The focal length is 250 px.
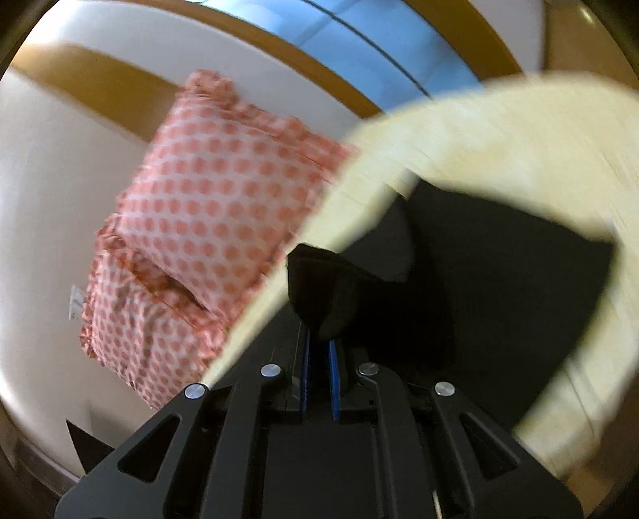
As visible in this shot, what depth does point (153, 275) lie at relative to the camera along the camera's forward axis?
1.742ft

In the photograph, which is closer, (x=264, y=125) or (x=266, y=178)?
(x=266, y=178)

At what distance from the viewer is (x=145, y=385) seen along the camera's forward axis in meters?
0.521

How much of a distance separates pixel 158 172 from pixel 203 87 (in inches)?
9.18

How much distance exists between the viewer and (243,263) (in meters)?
0.437

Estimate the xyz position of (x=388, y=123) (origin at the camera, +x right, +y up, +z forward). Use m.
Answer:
(0.107, 0.210, 0.327)

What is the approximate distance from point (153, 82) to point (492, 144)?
2.385ft

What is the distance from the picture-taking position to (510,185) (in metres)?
0.112

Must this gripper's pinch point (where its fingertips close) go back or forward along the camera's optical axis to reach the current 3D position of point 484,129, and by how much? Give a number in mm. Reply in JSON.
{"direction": "forward", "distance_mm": 22}

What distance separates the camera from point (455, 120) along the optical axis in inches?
7.53

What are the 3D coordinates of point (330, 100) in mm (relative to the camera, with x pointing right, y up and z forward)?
(29, 422, 552)

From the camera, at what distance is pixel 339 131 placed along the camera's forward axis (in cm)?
58.8

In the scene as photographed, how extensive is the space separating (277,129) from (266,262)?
0.264 metres

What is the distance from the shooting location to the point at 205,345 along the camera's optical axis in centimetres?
49.7

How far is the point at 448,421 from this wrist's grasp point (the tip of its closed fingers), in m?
0.087

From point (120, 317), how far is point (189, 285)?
0.278 metres

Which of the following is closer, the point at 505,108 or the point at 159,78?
the point at 505,108

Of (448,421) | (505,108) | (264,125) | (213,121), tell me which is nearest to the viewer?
(448,421)

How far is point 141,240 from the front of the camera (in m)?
0.431

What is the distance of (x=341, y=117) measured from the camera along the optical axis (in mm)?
576

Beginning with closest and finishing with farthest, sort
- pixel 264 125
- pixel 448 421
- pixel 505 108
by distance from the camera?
pixel 448 421 < pixel 505 108 < pixel 264 125

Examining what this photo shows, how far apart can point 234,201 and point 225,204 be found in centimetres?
1.7

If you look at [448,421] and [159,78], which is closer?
[448,421]

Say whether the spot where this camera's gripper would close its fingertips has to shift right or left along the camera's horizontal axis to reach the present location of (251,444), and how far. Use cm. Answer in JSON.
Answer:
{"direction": "left", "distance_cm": 1.7}

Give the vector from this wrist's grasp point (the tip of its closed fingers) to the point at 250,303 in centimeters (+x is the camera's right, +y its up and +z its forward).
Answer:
(-13.4, -4.7, 32.7)

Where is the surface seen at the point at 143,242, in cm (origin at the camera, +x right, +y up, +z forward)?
(-38.0, 3.6, 43.4)

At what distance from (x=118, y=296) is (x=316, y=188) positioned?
22.25 inches
